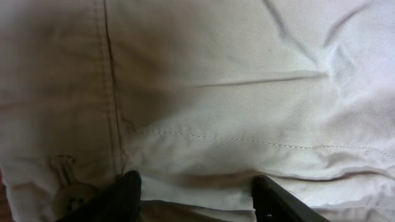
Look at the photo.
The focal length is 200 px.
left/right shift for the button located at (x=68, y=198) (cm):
5.9 left
